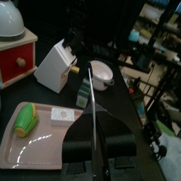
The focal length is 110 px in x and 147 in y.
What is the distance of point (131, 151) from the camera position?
72mm

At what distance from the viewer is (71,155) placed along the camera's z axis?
70mm

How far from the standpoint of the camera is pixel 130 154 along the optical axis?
7.2 cm

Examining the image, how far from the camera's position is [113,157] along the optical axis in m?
0.072
